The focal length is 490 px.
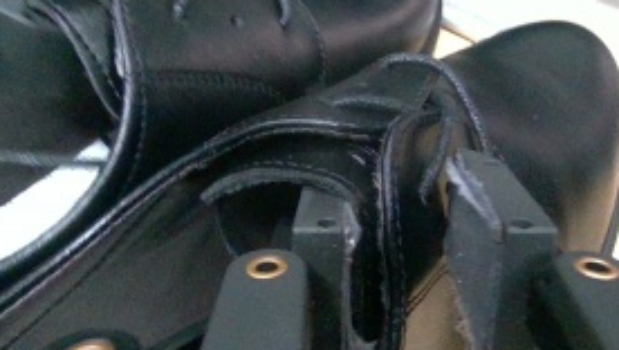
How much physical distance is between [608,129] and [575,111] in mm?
17

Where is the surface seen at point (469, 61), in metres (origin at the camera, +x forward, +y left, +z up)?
(0.172, -0.058, 0.041)

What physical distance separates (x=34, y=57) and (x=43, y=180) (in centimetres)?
13.3

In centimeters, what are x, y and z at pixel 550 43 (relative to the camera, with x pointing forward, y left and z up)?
(19.2, -10.0, 5.4)

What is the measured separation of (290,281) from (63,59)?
78 mm

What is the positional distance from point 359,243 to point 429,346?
0.03 m

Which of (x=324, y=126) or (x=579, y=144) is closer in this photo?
(x=324, y=126)

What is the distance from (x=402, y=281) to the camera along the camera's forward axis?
8.8 cm

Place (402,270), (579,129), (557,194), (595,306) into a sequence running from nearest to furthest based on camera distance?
1. (595,306)
2. (402,270)
3. (557,194)
4. (579,129)

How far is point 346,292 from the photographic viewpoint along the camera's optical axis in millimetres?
79

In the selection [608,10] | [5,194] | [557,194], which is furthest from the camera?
[608,10]

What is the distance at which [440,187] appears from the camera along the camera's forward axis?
0.334ft

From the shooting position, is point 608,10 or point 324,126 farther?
point 608,10

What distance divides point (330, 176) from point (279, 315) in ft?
0.12

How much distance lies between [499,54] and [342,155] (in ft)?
0.36

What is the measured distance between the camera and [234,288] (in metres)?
0.07

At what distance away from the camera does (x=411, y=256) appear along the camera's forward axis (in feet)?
0.30

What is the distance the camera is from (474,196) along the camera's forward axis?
85 millimetres

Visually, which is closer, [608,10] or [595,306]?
[595,306]

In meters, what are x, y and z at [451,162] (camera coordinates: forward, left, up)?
(0.103, -0.031, 0.003)

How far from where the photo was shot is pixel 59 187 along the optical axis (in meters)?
0.22

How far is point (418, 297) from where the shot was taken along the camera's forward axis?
0.298 feet

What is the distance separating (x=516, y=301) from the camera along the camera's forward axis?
0.07 meters
